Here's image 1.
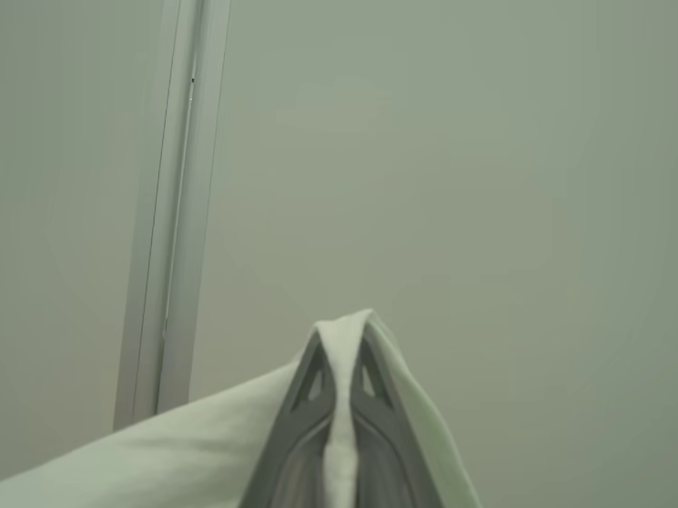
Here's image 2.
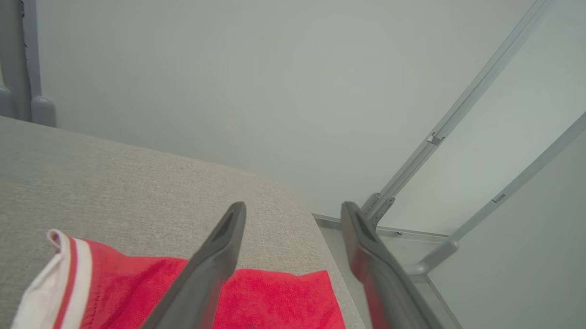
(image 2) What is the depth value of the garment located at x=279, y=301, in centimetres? 19.4
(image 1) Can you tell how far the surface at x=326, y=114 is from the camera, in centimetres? 44.1
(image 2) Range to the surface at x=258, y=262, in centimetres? 22.5
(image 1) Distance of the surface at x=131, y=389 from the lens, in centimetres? 43.5
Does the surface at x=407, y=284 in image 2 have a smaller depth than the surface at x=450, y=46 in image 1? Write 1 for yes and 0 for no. 1
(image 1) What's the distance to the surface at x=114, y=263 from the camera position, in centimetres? 45.1
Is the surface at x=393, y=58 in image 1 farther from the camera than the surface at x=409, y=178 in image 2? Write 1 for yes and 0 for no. 0
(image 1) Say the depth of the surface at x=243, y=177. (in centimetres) 43.8
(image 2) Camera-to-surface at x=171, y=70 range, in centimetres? 50.3
